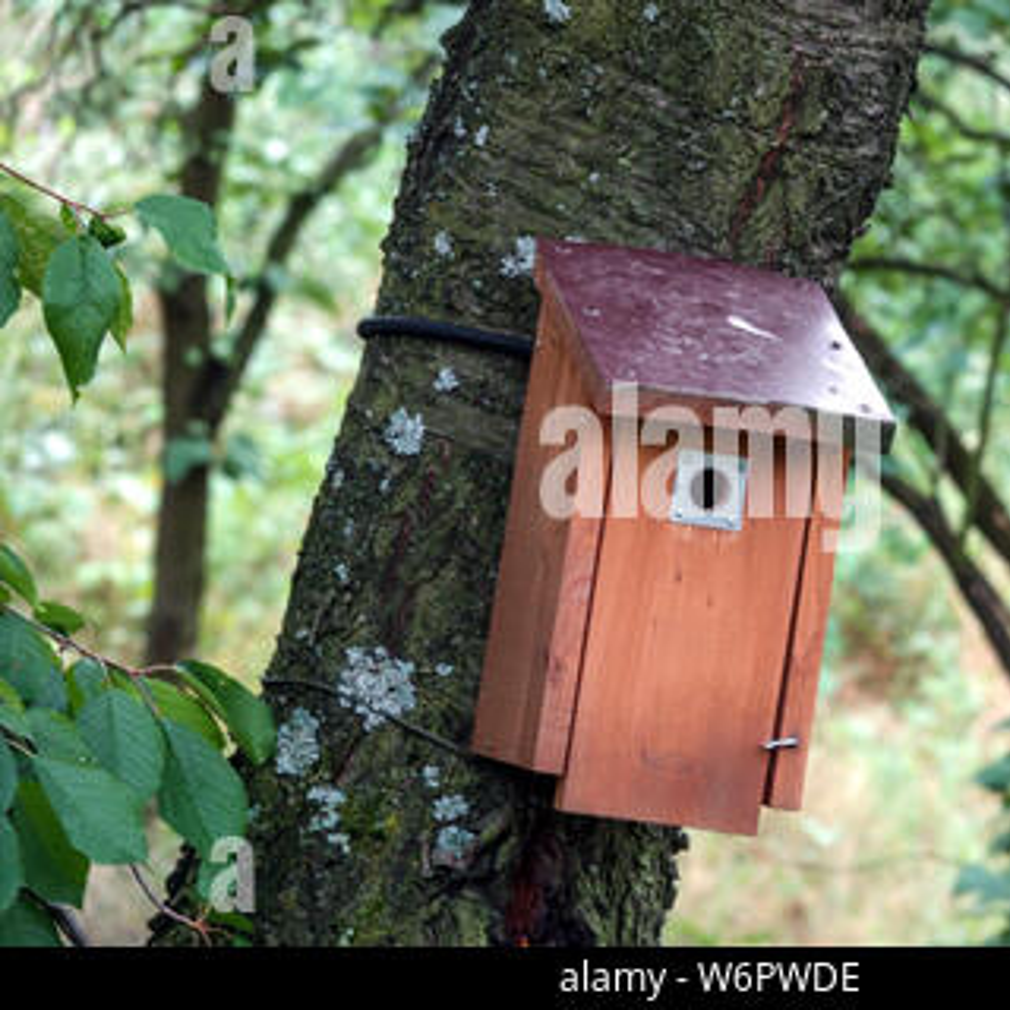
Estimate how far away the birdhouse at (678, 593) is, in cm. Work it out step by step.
Edge pixels: (726, 265), (648, 825)
True size ≈ 31.9 cm
Size in the image = √((726 - 648)² + (825 - 265)²) = 565 px
Focal length ≈ 3860 px
Distance = focal length × true size / size in the image = 3860 × 31.9 / 565 = 217.9 cm
